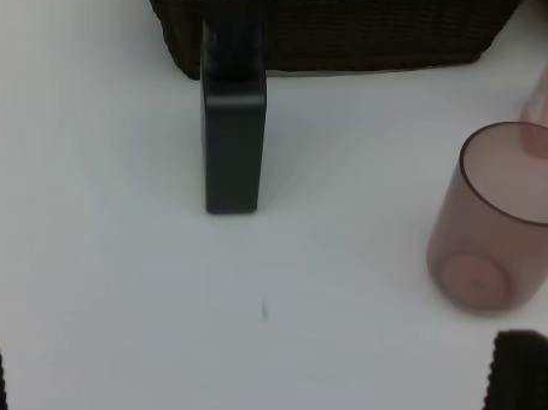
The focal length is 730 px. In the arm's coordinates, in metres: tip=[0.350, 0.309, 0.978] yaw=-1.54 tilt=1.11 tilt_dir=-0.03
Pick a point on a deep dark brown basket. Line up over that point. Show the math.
Deep dark brown basket: pixel (340, 7)
Spot straight below the gripper: below the image
Gap right in the image ≈ 0.095 m
Gap up in the image ≈ 0.342 m
Image right, in the arm's axes = (cos(yaw), sin(yaw)) = (cos(-1.54), sin(-1.54)) = (0.031, -1.000)
Image up, in the arm's axes = (-sin(yaw), cos(yaw)) = (1.000, 0.031)
Move = gap right * image right + gap up * image up = 0.095 * (0.031, -1.000) + 0.342 * (1.000, 0.031) = (0.345, -0.084) m
Goal = tip + move = (0.350, 0.309) + (0.345, -0.084) = (0.695, 0.225) m
Length of the move = sqrt(0.345^2 + (-0.084)^2) = 0.355 m
Lined up to begin with (within 0.02 m)? 0.355 >= 0.02, so no
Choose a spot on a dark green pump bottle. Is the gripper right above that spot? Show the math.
Dark green pump bottle: pixel (232, 134)
Spot straight below the gripper: below the image
Gap right in the image ≈ 0.020 m
Gap up in the image ≈ 0.221 m
Image right, in the arm's axes = (cos(yaw), sin(yaw)) = (cos(-1.54), sin(-1.54)) = (0.031, -1.000)
Image up, in the arm's axes = (-sin(yaw), cos(yaw)) = (1.000, 0.031)
Move = gap right * image right + gap up * image up = 0.020 * (0.031, -1.000) + 0.221 * (1.000, 0.031) = (0.222, -0.013) m
Goal = tip + move = (0.350, 0.309) + (0.222, -0.013) = (0.572, 0.296) m
Length of the move = sqrt(0.222^2 + (-0.013)^2) = 0.222 m
Lined up (within 0.02 m)? 0.222 >= 0.02, so no
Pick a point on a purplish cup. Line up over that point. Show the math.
Purplish cup: pixel (512, 218)
Spot straight below the gripper: below the image
Gap right in the image ≈ 0.151 m
Gap up in the image ≈ 0.153 m
Image right, in the arm's axes = (cos(yaw), sin(yaw)) = (cos(-1.54), sin(-1.54)) = (0.031, -1.000)
Image up, in the arm's axes = (-sin(yaw), cos(yaw)) = (1.000, 0.031)
Move = gap right * image right + gap up * image up = 0.151 * (0.031, -1.000) + 0.153 * (1.000, 0.031) = (0.158, -0.146) m
Goal = tip + move = (0.350, 0.309) + (0.158, -0.146) = (0.508, 0.163) m
Length of the move = sqrt(0.158^2 + (-0.146)^2) = 0.215 m
Lined up to begin with (within 0.02 m)? 0.215 >= 0.02, so no
